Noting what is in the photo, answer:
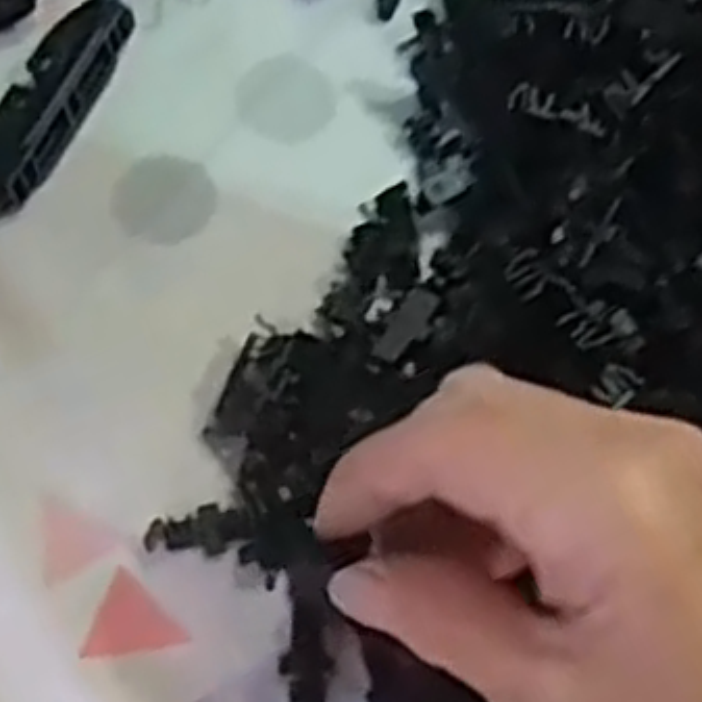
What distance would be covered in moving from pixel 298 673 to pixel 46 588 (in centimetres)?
7.1

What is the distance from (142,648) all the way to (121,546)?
0.03 meters

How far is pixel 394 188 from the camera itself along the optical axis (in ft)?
1.37

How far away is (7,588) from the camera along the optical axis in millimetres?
362

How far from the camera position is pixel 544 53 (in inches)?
16.45

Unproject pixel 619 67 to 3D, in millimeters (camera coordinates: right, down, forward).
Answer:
(79, -84, 415)

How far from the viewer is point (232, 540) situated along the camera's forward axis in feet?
1.23

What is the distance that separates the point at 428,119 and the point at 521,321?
0.09m

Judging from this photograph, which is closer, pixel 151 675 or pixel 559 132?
pixel 151 675

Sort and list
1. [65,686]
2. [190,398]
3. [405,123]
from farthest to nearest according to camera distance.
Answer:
[405,123] > [190,398] > [65,686]

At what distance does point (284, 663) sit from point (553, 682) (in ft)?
0.34

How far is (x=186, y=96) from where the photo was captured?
0.44 metres

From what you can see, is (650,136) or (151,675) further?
(650,136)

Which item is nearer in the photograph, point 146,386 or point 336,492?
point 336,492

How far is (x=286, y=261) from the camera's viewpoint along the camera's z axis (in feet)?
1.35

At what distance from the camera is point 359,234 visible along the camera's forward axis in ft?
1.36

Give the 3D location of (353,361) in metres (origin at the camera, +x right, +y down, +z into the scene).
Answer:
(0.000, 0.003, 0.382)

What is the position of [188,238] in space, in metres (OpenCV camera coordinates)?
(-0.049, -0.034, 0.413)

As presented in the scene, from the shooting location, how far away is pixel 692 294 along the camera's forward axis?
383mm

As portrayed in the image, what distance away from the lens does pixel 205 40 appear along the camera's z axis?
0.45 m

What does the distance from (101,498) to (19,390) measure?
0.04m

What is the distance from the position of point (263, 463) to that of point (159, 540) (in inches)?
1.40

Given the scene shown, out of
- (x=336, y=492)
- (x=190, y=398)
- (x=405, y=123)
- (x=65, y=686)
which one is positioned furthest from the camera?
(x=405, y=123)
